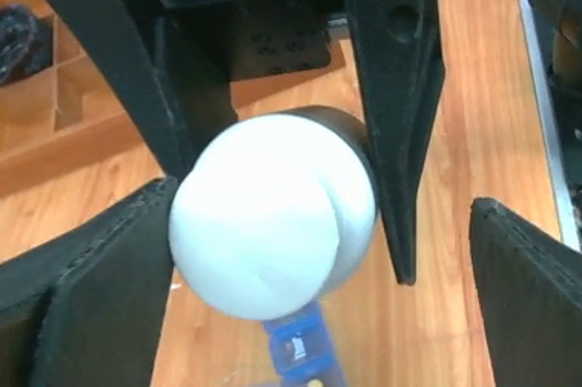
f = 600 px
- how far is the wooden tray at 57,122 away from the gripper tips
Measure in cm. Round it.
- I estimate 45 centimeters.
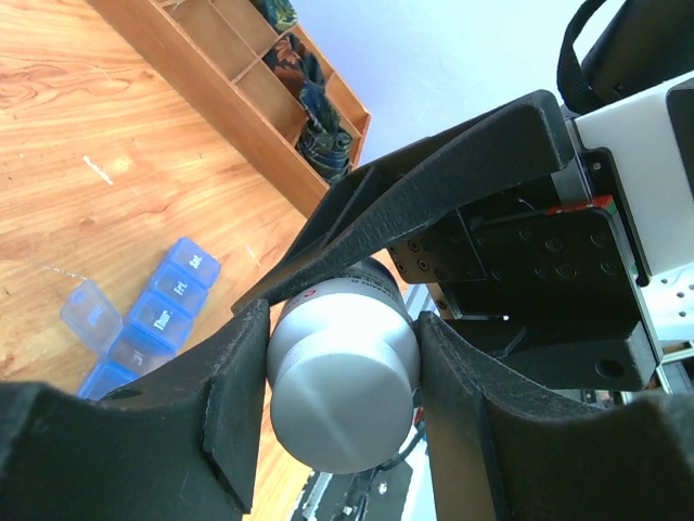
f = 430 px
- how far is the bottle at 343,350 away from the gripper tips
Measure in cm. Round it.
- I estimate 4 centimeters.
